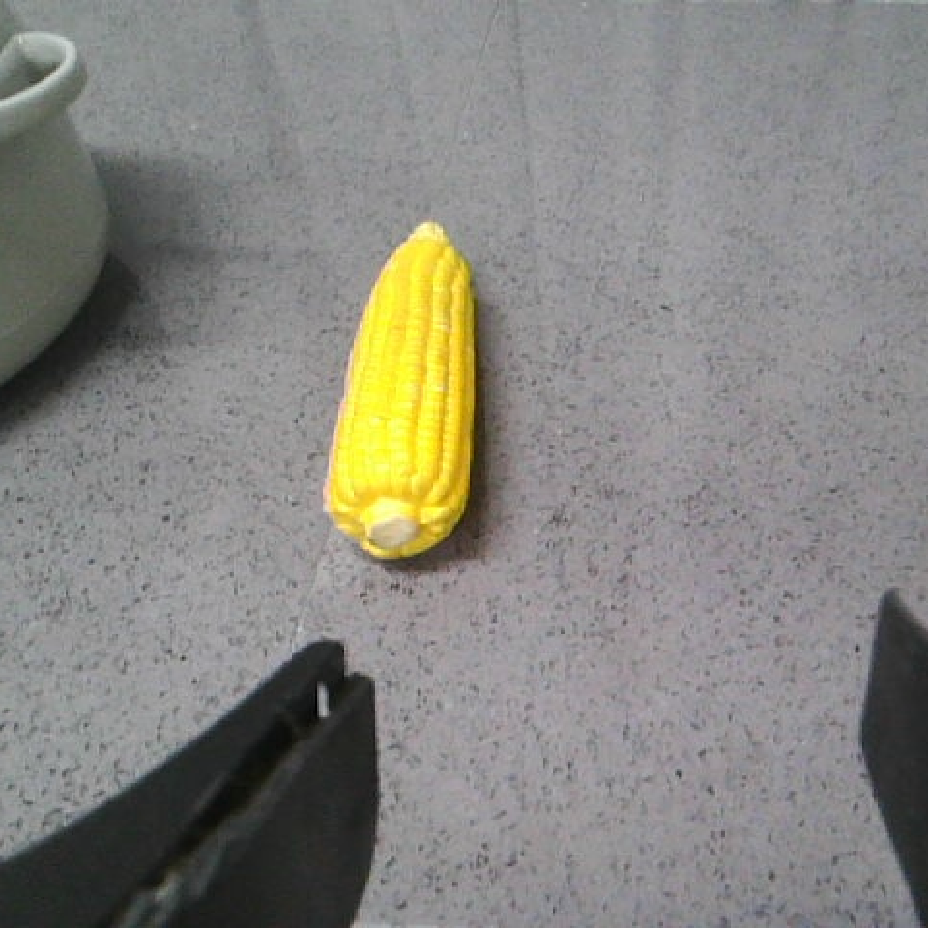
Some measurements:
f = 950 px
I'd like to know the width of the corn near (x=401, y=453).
Approx. 5 centimetres
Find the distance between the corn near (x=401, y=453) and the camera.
Approx. 31 centimetres
